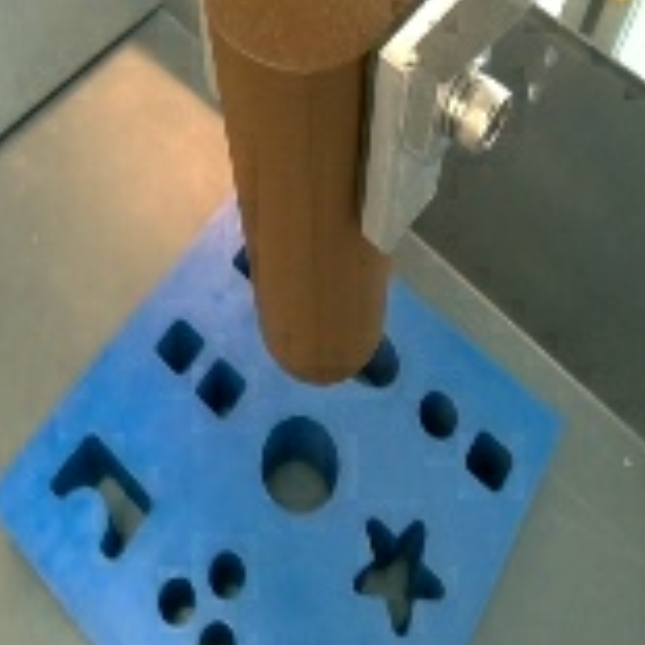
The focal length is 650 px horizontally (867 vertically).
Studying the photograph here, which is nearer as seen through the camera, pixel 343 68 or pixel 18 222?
pixel 343 68

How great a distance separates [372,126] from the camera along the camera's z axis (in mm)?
114

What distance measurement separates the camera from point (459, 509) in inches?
14.24

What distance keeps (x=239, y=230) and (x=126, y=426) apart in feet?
0.397

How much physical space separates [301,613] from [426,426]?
0.123 m

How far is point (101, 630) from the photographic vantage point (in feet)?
1.050

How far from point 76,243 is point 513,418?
1.030ft

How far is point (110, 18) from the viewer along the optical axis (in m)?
0.546

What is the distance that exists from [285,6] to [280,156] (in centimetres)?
2.0

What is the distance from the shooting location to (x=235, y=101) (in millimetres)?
117

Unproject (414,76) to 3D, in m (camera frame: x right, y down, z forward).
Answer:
(0.014, -0.029, 0.102)

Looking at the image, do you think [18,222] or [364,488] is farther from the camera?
[18,222]

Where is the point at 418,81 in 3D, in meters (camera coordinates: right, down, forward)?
(0.015, -0.029, 0.103)

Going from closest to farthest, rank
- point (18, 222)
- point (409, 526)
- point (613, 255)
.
point (409, 526)
point (613, 255)
point (18, 222)

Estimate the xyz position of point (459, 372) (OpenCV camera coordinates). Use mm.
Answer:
(81, 22, 396)

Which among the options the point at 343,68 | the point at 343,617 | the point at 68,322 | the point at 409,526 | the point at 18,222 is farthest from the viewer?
the point at 18,222

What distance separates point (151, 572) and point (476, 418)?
0.191 metres

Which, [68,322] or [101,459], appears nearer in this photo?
[101,459]

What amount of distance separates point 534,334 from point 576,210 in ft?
0.320

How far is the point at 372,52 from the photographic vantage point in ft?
0.348

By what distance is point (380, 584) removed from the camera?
0.383 metres

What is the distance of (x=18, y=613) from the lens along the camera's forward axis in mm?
366

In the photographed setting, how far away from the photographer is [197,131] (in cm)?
51.9
